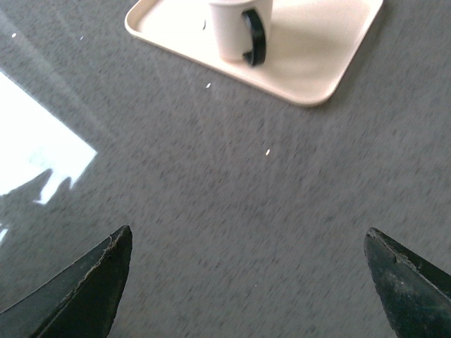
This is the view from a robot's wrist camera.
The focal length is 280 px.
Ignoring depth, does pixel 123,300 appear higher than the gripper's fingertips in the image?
No.

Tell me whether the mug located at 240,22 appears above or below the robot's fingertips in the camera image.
The mug located at 240,22 appears above the robot's fingertips in the camera image.

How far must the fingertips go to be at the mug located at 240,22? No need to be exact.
Looks like 10 inches.

